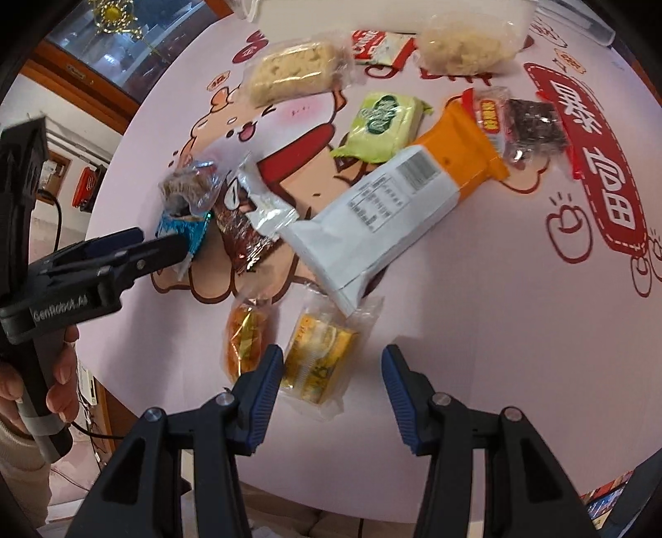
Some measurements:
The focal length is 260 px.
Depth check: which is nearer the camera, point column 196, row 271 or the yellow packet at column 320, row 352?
The yellow packet at column 320, row 352 is closer to the camera.
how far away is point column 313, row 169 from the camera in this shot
I'd estimate 15.6cm.
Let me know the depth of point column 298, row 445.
Roughly 13.2cm from the viewpoint.
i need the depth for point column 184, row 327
The camera is 16.8cm from point column 184, row 327.
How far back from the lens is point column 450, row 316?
It's 12.1cm away.
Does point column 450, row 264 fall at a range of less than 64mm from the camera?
no
